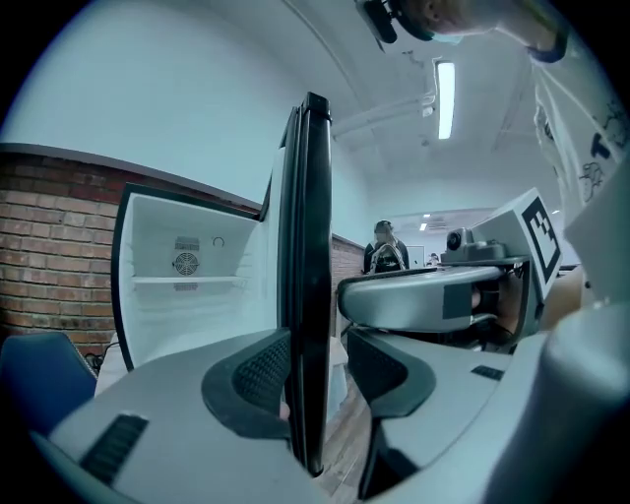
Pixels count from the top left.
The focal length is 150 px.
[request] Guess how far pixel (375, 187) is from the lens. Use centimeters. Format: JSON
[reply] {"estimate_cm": 294.4}
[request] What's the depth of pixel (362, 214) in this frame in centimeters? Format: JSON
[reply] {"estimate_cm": 258.2}
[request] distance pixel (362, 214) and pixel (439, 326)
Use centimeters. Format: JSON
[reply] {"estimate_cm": 273.8}
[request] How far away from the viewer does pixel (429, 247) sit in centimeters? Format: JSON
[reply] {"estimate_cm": 455.0}
